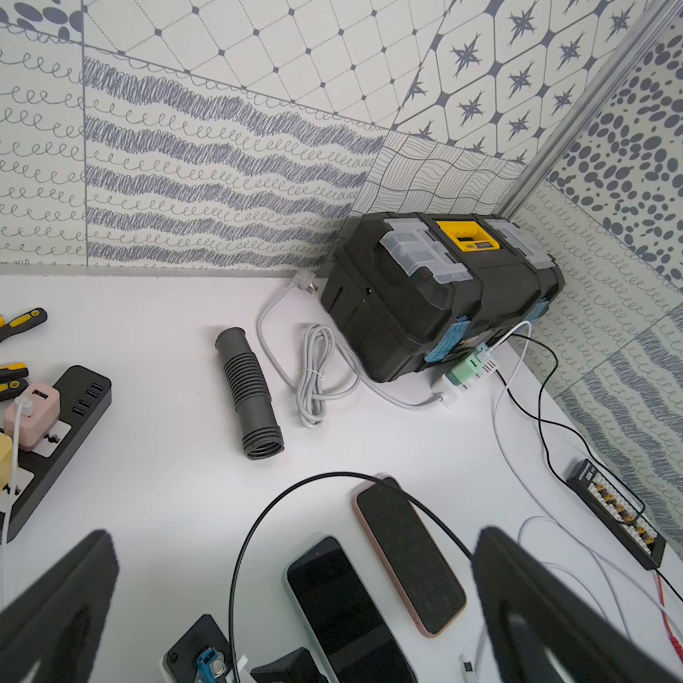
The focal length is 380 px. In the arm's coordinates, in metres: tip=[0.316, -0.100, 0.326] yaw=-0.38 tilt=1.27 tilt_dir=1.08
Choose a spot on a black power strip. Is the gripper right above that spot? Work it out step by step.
Black power strip: pixel (84, 390)
Where the gripper would land: (188, 659)
Gap right in the picture ≈ -0.138 m
Gap up in the picture ≈ 0.215 m
Picture right, in the arm's axes = (cos(yaw), sin(yaw)) = (cos(-0.38), sin(-0.38)) = (0.929, -0.371)
Picture up, in the arm's axes = (-sin(yaw), cos(yaw)) = (0.371, 0.929)
Move = gap right * picture right + gap up * picture up = -0.138 * (0.929, -0.371) + 0.215 * (0.371, 0.929) = (-0.048, 0.251) m
New position = tip + move = (0.316, -0.100) + (-0.048, 0.251) = (0.268, 0.151) m
Length of the move = sqrt((-0.048)^2 + 0.251^2) = 0.256 m
Lined up (within 0.02 m)? 0.256 >= 0.02, so no
